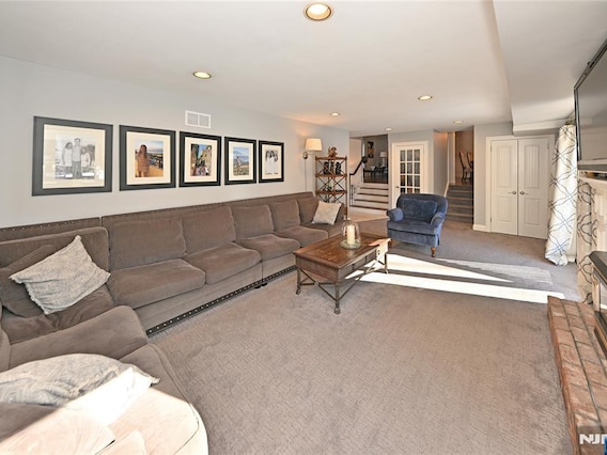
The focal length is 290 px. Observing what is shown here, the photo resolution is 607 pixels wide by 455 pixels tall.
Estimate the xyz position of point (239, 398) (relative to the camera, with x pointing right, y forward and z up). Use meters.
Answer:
(-0.38, 1.76, -1.03)

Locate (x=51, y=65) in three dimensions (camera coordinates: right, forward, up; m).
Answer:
(-2.25, 2.62, 1.45)

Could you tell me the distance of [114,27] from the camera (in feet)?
6.57

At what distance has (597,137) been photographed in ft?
5.97

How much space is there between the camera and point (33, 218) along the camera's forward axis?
8.61ft

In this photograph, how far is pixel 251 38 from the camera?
7.13 ft

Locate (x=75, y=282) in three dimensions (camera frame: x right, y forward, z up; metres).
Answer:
(-1.69, 2.16, -0.41)

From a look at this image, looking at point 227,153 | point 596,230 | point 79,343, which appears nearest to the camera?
point 79,343

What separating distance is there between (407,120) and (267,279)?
164 inches

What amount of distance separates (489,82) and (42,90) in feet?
14.7

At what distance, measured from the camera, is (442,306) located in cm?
293

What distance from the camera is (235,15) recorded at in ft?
6.12

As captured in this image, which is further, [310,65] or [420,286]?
[420,286]

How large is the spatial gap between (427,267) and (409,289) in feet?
3.10

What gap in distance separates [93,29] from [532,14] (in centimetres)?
276

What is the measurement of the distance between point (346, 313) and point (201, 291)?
4.63 feet

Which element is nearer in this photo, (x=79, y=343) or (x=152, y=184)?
(x=79, y=343)

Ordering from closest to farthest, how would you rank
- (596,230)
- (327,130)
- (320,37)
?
(320,37) → (596,230) → (327,130)

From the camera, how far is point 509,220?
6.13m

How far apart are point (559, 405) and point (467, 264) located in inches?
108

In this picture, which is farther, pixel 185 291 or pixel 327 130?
pixel 327 130

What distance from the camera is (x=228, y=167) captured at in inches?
168

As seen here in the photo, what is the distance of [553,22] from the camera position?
1717 mm
